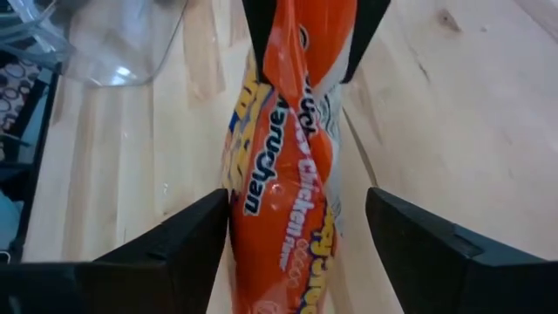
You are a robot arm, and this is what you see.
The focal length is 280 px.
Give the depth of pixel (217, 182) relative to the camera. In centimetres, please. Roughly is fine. 22 centimetres
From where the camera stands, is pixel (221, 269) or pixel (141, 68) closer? Pixel (221, 269)
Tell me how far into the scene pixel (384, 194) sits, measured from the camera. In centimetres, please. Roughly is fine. 10 centimetres
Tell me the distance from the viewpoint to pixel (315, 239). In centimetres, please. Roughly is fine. 8 centimetres
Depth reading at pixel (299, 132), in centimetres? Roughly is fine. 7 centimetres
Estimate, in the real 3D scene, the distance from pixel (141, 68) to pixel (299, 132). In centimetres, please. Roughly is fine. 32 centimetres
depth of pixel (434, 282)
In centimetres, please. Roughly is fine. 7 centimetres
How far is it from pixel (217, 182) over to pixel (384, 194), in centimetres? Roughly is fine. 15 centimetres
